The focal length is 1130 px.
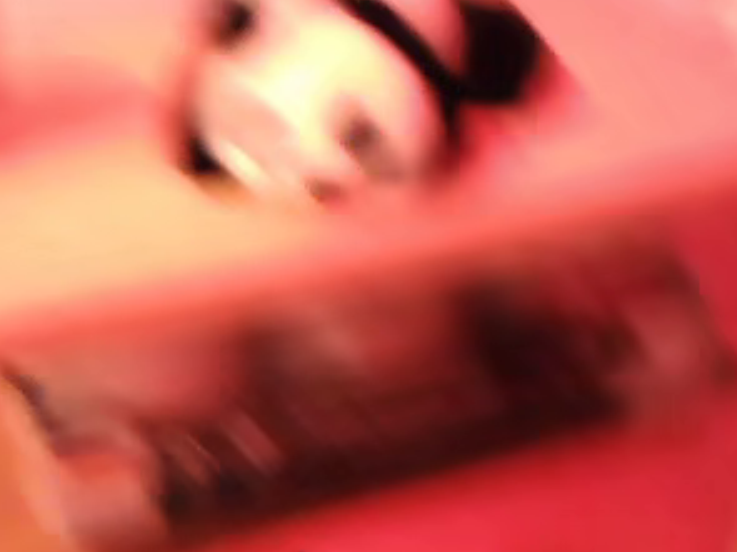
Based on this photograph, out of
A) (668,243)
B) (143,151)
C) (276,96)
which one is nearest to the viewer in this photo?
(276,96)

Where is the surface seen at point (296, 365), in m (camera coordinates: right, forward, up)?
(-0.030, 0.462, -0.037)

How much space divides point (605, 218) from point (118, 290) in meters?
0.188

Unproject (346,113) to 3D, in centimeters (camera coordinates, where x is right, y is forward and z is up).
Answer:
(-0.8, 39.8, 5.6)

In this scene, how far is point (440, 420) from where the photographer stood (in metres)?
0.508

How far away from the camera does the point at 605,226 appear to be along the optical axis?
1.453ft

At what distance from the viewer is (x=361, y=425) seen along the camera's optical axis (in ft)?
1.608

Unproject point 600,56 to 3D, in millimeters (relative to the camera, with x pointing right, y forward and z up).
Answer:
(110, 568, 105)

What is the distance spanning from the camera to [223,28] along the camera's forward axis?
1.489 ft

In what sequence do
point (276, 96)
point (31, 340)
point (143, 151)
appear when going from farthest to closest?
point (143, 151) > point (276, 96) > point (31, 340)

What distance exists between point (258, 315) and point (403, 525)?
5.33 inches

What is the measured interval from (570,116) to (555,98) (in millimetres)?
17

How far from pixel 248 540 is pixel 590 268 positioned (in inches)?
7.46

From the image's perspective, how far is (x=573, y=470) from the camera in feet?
1.681

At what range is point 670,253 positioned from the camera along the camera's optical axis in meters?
0.528

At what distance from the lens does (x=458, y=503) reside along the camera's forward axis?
0.491 meters

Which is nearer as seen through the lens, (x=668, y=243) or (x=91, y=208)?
(x=91, y=208)

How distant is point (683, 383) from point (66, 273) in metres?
0.314

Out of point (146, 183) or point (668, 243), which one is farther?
point (668, 243)

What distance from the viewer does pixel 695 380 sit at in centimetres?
56.9

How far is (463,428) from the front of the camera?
0.514m

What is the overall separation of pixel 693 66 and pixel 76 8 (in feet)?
1.191

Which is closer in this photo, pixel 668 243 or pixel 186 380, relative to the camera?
pixel 186 380
